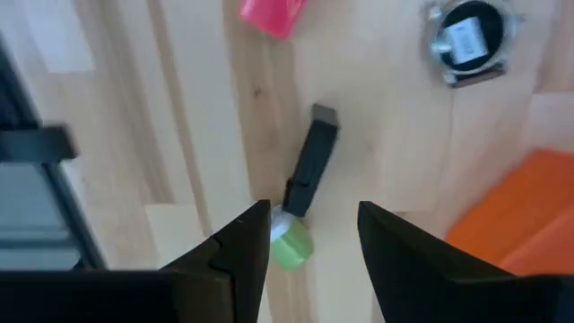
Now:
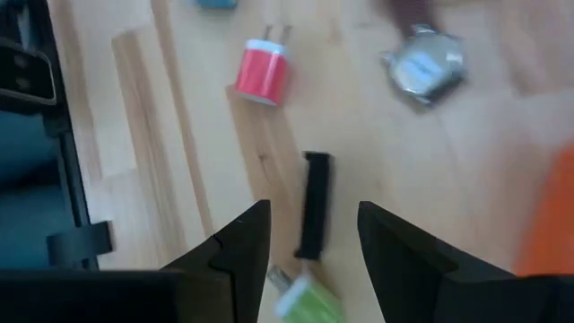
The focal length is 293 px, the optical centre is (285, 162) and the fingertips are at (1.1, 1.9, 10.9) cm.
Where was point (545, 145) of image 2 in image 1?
[528, 141]
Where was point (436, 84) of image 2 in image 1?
[471, 70]
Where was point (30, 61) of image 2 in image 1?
out of view
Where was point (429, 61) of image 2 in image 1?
[477, 36]
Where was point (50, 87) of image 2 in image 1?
out of view
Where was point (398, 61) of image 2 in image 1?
[443, 22]
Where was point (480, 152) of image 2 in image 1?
[472, 136]
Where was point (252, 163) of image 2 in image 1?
[244, 97]
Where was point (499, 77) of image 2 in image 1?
[529, 67]
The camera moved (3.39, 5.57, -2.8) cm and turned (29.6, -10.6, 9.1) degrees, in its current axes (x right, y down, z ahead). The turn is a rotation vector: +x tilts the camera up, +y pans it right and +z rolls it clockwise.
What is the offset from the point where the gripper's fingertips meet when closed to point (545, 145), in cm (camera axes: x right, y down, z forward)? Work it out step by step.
In image 1: (528, 141)
Lens distortion: small
Corrected for the turn = (528, 141) rotated by (-29.6, 10.6, -9.1) degrees = (667, 256)
Parallax in x = 667 - 545 = 122 px
Pixels from centre = 667 - 285 = 382 px
Depth = (focal length · move right - pixels from centre · move ahead) / parallax = (293 · 3.39 - 382 · (-2.8)) / 122 = (993.27 - (-1069.6)) / 122 = 2062.87 / 122 = 16.9 cm
Right of the camera ≈ 15.2 cm
Down from the camera ≈ -1.0 cm
From the fingertips = (right, down, depth) - fingertips = (15.2, -1.0, 16.9) - (1.1, 1.9, 10.9) = (14.1, -2.9, 6.0) cm
Between the fingers? no
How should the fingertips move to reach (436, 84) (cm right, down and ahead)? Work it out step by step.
In image 1: (471, 70)
Lens distortion: small
Corrected for the turn = (471, 70) rotated by (-29.6, 10.6, -9.1) degrees = (538, 187)
Parallax in y = 187 - 84 = 103 px
Pixels from centre = 187 - 162 = 25 px
Depth = (focal length · move down - pixels from centre · move ahead) / parallax = (293 · 5.57 - 25 · (-2.8)) / 103 = (1632.01 - (-70)) / 103 = 1702.01 / 103 = 16.5 cm
Right of the camera = (x - centre x) · depth / focal length = (436 - 285) · 16.5 / 293 = 8.5 cm
Down from the camera = (y - centre y) · depth / focal length = (84 - 162) · 16.5 / 293 = -4.4 cm
From the fingertips = (right, down, depth) - fingertips = (8.5, -4.4, 16.5) - (1.1, 1.9, 10.9) = (7.4, -6.3, 5.6) cm
Between the fingers? no
